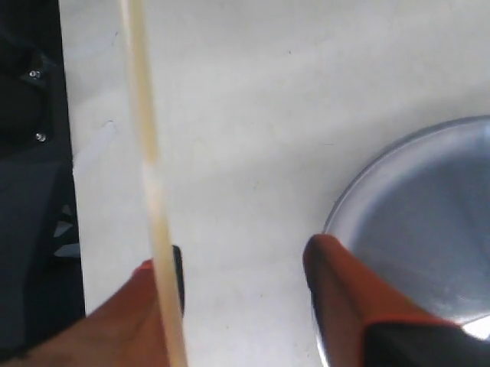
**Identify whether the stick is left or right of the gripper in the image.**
left

